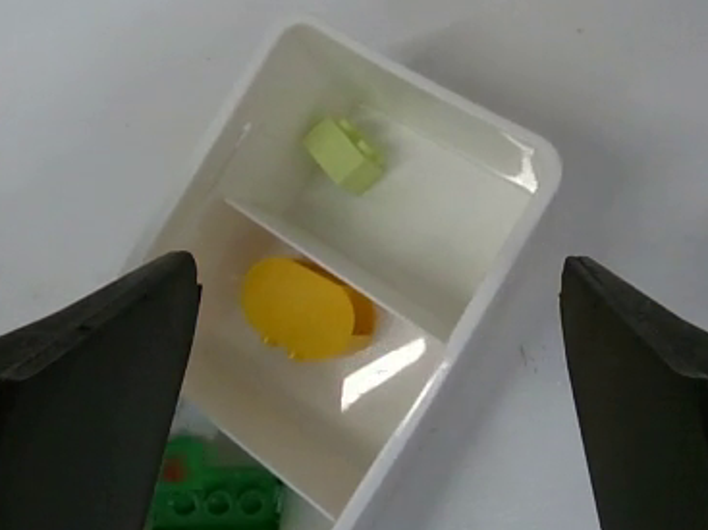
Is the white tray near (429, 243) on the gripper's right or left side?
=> I'd say right.
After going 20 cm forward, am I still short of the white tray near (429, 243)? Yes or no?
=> No
